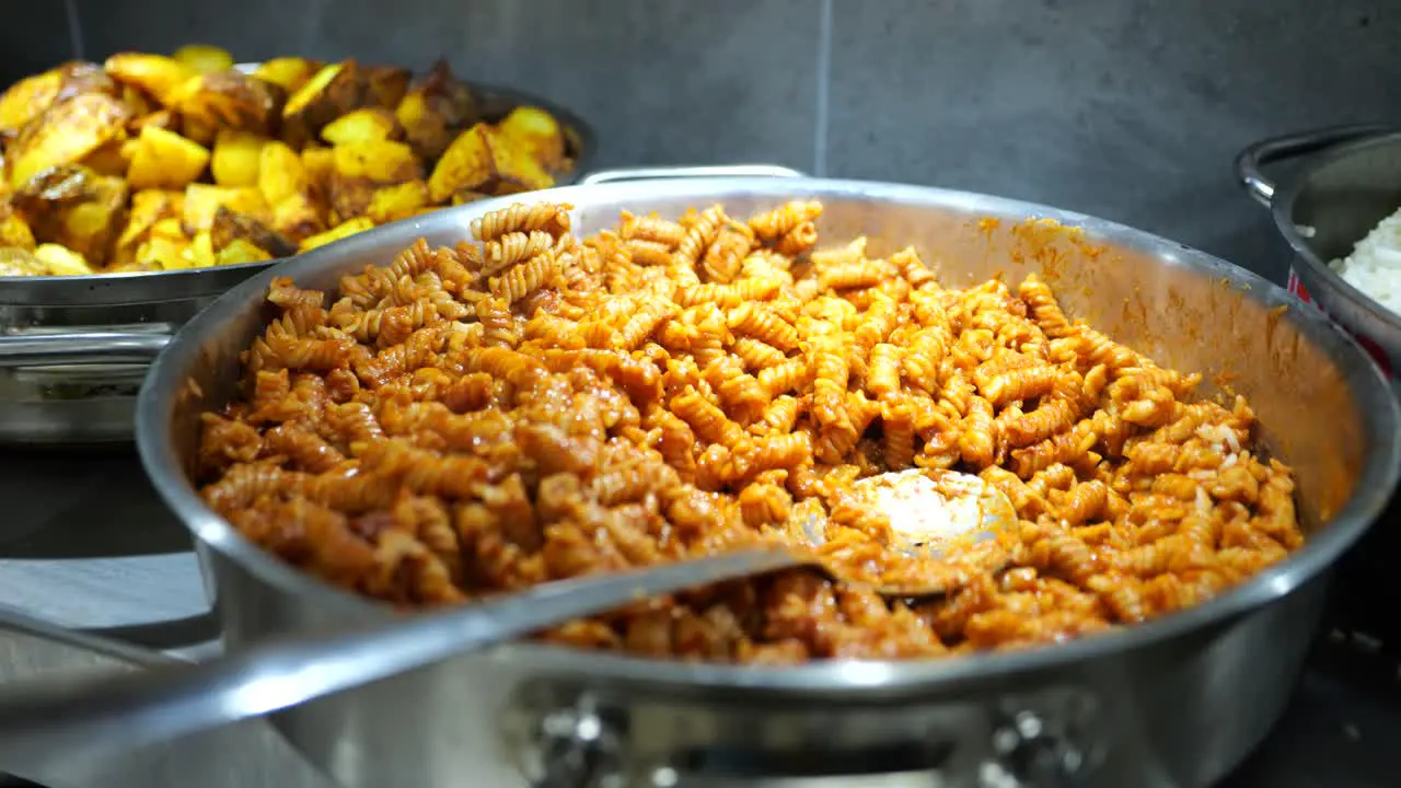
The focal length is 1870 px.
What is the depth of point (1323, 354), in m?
0.624
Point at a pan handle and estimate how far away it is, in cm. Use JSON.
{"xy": [689, 173], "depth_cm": 84.5}
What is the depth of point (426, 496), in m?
0.570
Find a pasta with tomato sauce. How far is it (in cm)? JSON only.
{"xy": [730, 437], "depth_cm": 65.7}
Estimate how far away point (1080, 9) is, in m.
0.851
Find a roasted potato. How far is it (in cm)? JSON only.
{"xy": [485, 165], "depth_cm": 81.5}
